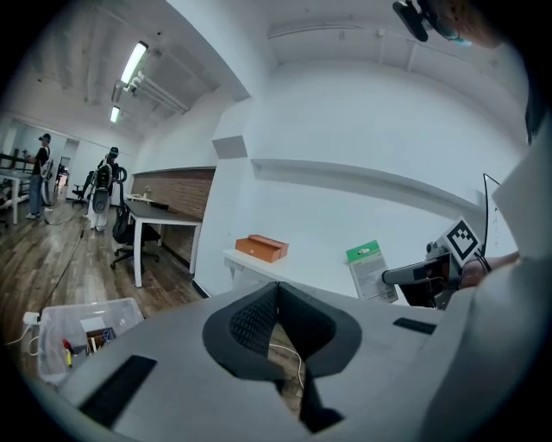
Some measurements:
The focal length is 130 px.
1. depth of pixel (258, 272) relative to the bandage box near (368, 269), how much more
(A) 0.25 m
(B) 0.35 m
B
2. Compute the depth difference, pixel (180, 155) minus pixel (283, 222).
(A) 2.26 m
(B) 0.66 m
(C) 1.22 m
B
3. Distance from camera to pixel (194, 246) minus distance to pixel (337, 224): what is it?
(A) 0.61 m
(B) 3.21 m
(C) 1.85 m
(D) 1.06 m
A
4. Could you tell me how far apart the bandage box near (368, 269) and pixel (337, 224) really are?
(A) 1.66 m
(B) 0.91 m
B
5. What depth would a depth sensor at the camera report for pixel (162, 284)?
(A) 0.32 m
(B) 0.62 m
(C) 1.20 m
C
